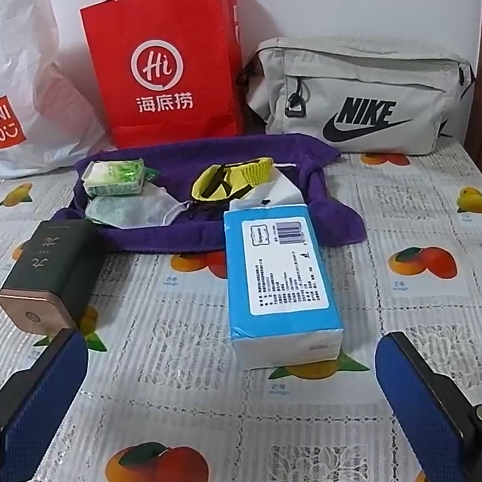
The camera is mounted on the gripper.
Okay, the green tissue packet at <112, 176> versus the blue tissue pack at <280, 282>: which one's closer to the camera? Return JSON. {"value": "blue tissue pack"}
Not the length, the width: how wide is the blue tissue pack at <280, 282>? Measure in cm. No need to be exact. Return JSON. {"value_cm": 9}
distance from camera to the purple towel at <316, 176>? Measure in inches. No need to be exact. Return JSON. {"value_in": 18}
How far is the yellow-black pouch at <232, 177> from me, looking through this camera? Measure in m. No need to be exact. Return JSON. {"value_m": 0.47}
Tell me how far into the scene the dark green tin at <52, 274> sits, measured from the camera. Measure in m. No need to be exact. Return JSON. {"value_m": 0.33}
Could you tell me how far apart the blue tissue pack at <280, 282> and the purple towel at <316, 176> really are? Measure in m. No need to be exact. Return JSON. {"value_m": 0.20}
